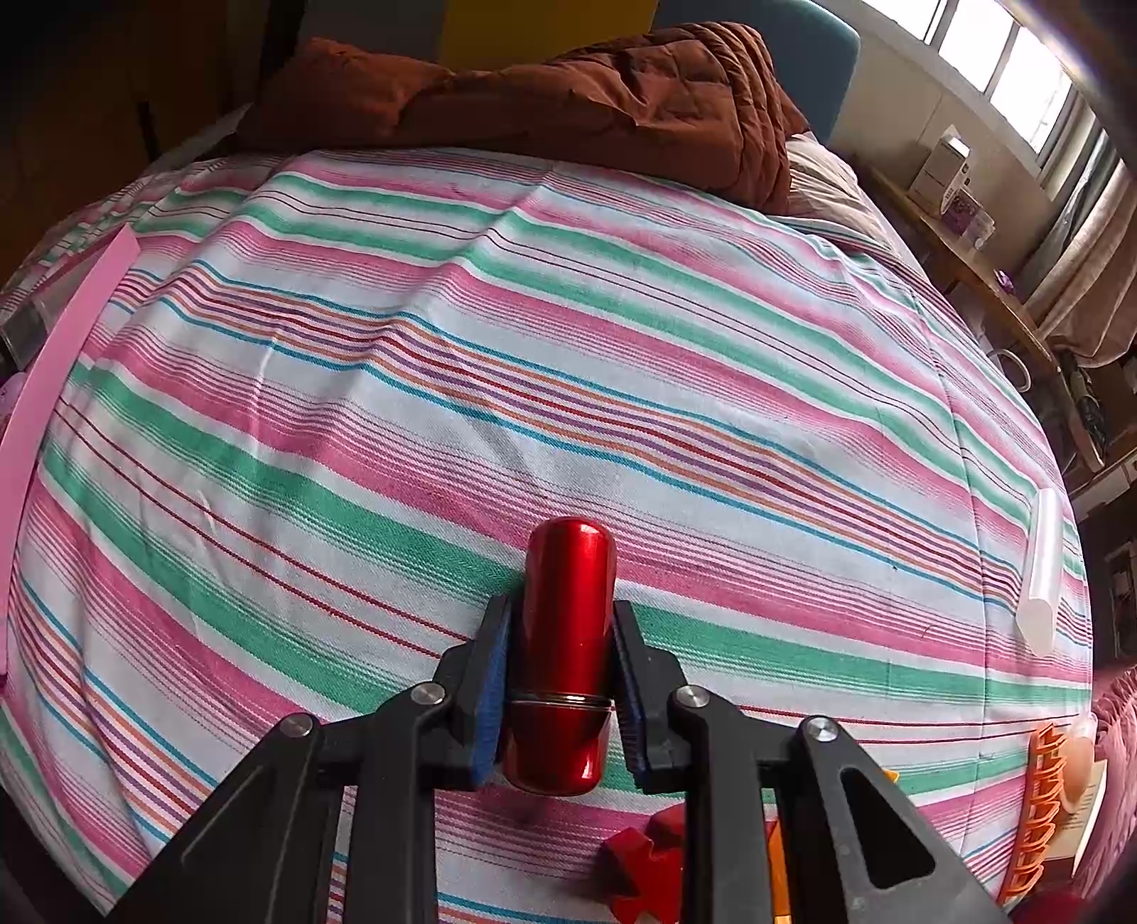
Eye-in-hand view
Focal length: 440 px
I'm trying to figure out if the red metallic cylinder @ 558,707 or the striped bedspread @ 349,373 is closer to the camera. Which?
The red metallic cylinder.
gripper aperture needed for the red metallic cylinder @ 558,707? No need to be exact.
2 cm.
